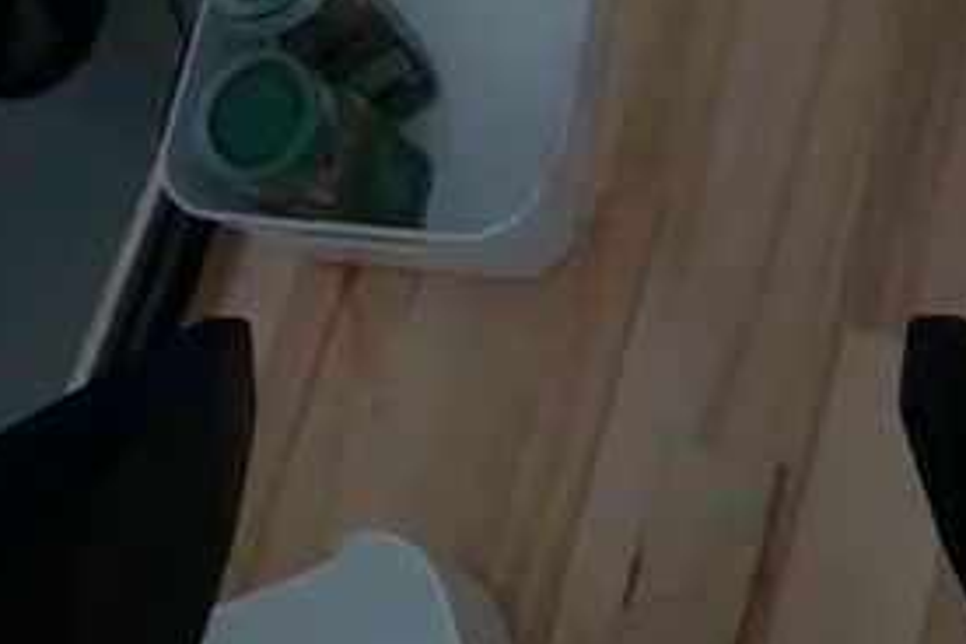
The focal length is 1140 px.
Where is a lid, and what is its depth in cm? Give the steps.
Position in the image: (260, 127)
Endpoints: (210, 165), (304, 71)
Apparent size = √((304 − 210)² + (165 − 71)²) = 133 px
Actual size ≈ 4.1 cm
Distance from the camera = focal length × actual size / apparent size = 1140 × 4.1 / 133 = 35.1 cm
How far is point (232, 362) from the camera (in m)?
0.096
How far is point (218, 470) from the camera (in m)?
0.093
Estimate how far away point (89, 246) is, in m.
1.487
